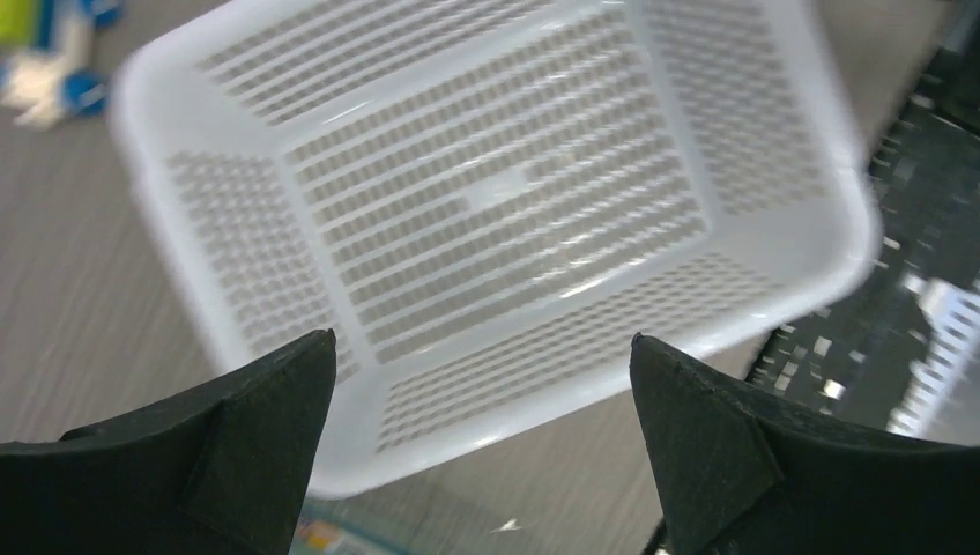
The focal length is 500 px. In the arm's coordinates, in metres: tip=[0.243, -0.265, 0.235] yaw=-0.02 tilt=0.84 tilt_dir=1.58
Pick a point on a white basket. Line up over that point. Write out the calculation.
White basket: at (491, 184)
Spot straight below the gripper: (494, 295)
Offset right in the picture ~ -0.002 m
Offset up in the picture ~ 0.080 m
Picture right, in the arm's axes = (cos(yaw), sin(yaw)) = (cos(-0.02), sin(-0.02)) = (1.000, -0.020)
Picture up, in the arm's axes = (-sin(yaw), cos(yaw)) = (0.020, 1.000)
Move = offset right * picture right + offset up * picture up = -0.002 * (1.000, -0.020) + 0.080 * (0.020, 1.000) = (0.000, 0.080) m
Goal = tip + move = (0.243, -0.265) + (0.000, 0.080) = (0.243, -0.185) m
Length of the move = sqrt(0.000**2 + 0.080**2) = 0.080 m
Lined up already (within 0.02 m)? 0.080 >= 0.02, so no
